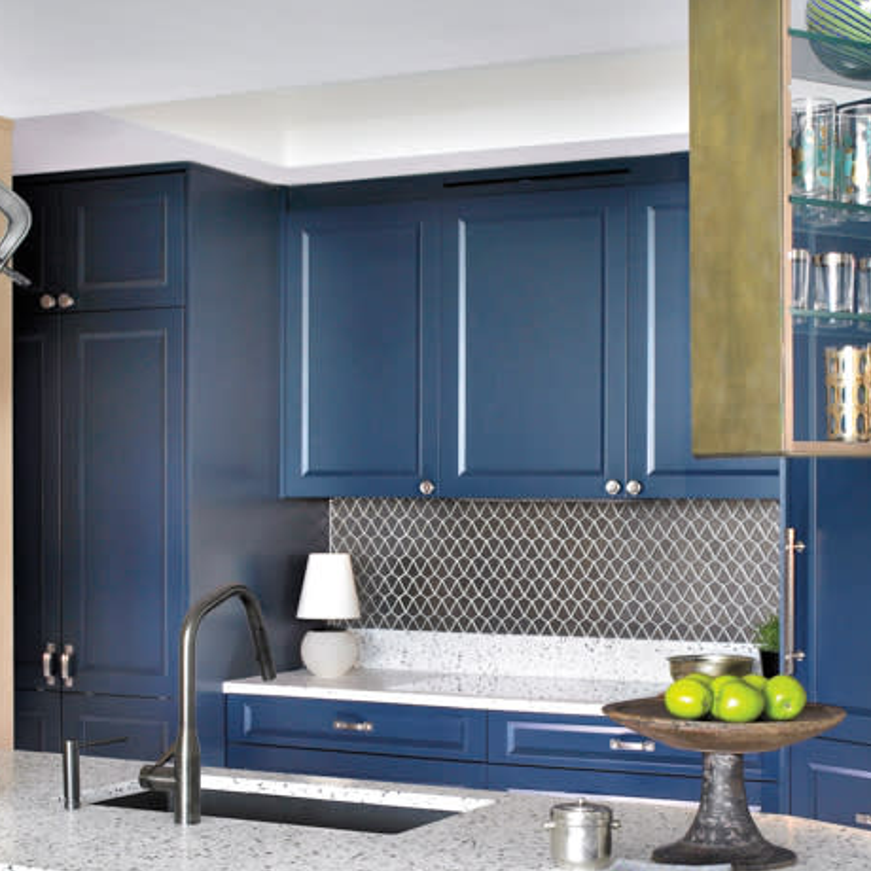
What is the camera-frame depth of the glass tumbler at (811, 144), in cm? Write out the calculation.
Edge pixels: (814, 99), (814, 199)
Physical size across the line of sight ≈ 13.4 cm
Size in pixels = 199 − 99 = 100 px
Focal length ≈ 1750 px
Depth = focal length × physical size ÷ size in pixels = 1750 × 13.4 ÷ 100 = 234.5 cm
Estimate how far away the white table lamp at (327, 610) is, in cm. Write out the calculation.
Edge pixels: (328, 551), (328, 680)
Physical size across the line of sight ≈ 37.7 cm
Size in pixels = 680 − 551 = 129 px
Depth = focal length × physical size ÷ size in pixels = 1750 × 37.7 ÷ 129 = 511.4 cm
